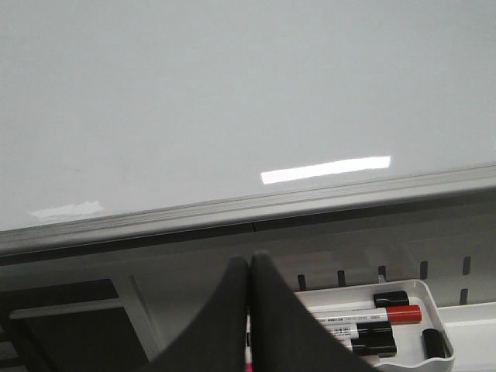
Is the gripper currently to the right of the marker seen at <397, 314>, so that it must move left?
No

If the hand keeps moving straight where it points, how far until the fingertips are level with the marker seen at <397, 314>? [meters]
Estimated 0.190 m.

